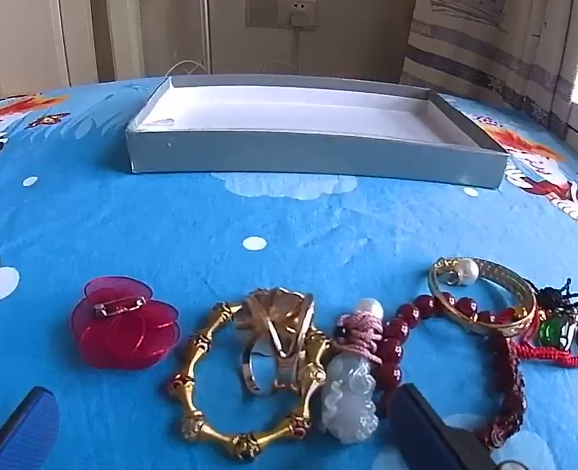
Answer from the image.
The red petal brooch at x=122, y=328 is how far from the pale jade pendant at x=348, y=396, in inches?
3.5 in
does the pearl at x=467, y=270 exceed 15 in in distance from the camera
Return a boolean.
false
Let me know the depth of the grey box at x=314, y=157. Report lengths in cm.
27.7 cm
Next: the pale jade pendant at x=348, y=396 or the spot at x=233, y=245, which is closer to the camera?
the pale jade pendant at x=348, y=396
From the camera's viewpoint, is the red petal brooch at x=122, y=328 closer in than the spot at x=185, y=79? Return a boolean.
true
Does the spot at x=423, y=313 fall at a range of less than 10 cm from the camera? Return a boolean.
false
